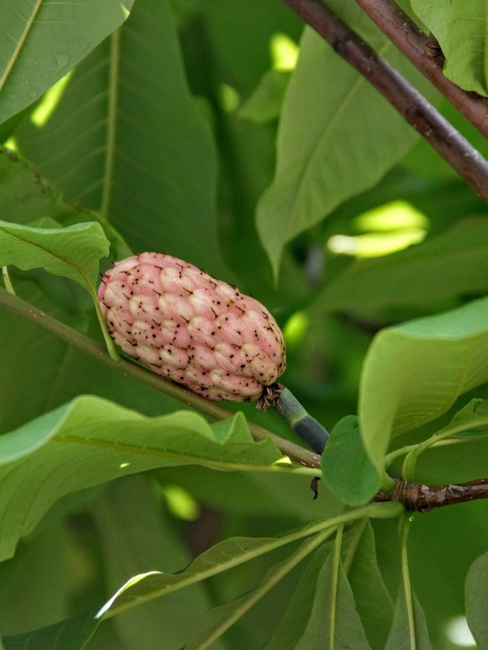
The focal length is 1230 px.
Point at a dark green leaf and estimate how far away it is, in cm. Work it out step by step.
Position in the image: (349, 464)
Edge pixels: (340, 421), (357, 505)
Span in pixels = √((357 - 340)² + (505 - 421)²) = 86 px
True span ≈ 3.5 cm
Distance = focal length · true span / span in pixels = 1230 · 3.5 / 86 = 50.1 cm
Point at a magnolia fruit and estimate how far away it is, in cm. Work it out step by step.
Position in the image: (192, 326)
Edge pixels: (102, 277), (278, 376)
Span in pixels = √((278 - 102)² + (376 - 277)²) = 202 px
True span ≈ 9.6 cm
Distance = focal length · true span / span in pixels = 1230 · 9.6 / 202 = 58.5 cm
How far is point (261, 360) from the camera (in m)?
0.590
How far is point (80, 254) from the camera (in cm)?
56.6
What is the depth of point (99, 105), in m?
0.810
